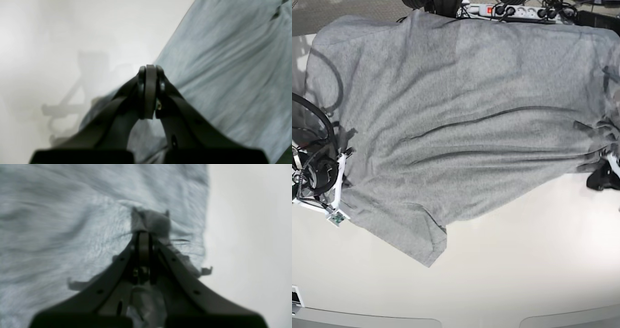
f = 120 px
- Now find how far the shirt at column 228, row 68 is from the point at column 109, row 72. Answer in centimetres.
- Just about 21.7cm.
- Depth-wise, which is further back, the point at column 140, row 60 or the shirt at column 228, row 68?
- The shirt at column 228, row 68 is further away.
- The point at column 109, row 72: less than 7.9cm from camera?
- No
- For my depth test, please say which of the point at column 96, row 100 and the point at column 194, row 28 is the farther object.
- The point at column 194, row 28 is further.
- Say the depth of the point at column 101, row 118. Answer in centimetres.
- I'd estimate 6.6cm.
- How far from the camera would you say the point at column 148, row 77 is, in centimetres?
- The depth is 10.0cm.
